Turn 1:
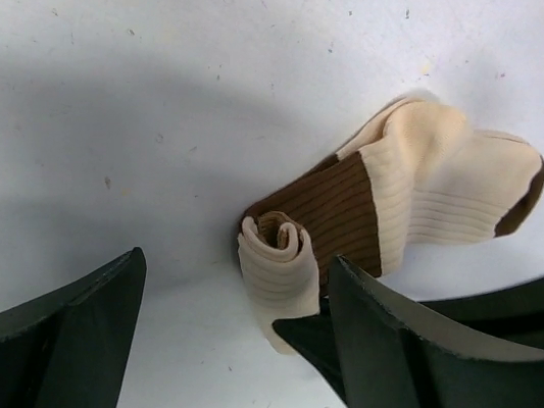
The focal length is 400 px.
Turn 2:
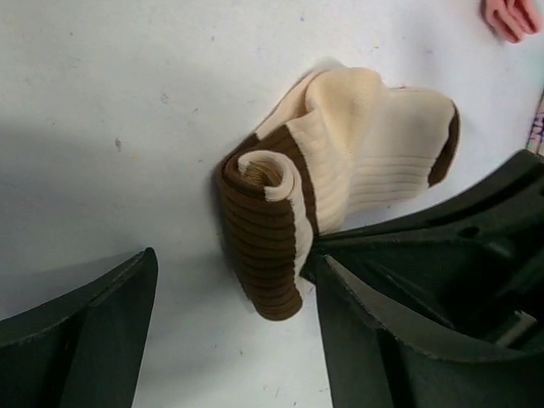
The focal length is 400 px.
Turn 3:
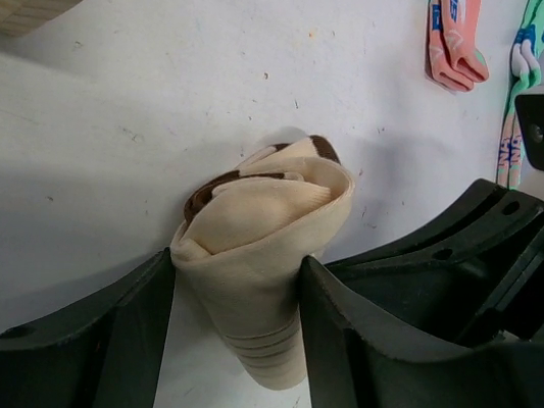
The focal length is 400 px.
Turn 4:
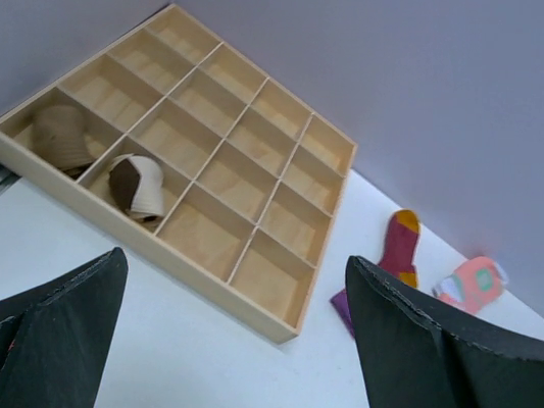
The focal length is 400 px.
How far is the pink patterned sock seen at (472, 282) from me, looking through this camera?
Close to 84.3 centimeters.
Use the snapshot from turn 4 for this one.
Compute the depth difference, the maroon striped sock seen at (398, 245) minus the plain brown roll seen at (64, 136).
The gap is 31.4 centimeters.
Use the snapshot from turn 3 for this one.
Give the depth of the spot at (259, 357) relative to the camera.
Depth: 15.3 centimeters.
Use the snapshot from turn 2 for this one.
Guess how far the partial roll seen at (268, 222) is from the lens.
I'd estimate 15.7 centimeters.
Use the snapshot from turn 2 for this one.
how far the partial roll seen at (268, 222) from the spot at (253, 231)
Looks like 0.8 centimeters.
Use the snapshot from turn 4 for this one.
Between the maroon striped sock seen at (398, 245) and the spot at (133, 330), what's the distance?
I get 52.4 centimeters.
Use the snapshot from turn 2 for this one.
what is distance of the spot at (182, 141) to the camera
I'd say 15.4 centimeters.
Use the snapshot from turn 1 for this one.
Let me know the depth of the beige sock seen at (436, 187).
It's about 23.2 centimeters away.
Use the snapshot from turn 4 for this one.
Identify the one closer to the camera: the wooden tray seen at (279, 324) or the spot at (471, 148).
The wooden tray seen at (279, 324), it seems.
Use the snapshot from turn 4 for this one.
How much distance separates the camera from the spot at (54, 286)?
Roughly 10.1 centimeters.
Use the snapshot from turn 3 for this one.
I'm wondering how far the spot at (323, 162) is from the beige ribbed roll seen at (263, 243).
That's roughly 4.6 centimeters.
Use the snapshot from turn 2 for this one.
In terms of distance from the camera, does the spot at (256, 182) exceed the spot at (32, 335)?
yes
